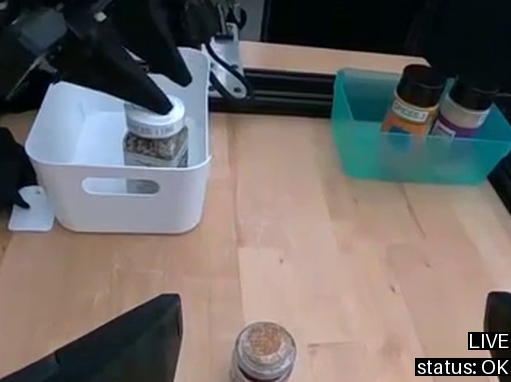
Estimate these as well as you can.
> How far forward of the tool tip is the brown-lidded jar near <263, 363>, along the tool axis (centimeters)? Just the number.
14.6
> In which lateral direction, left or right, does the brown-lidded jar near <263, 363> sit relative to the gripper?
left
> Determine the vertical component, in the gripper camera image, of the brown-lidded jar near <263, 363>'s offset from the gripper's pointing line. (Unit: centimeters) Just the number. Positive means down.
+12.1
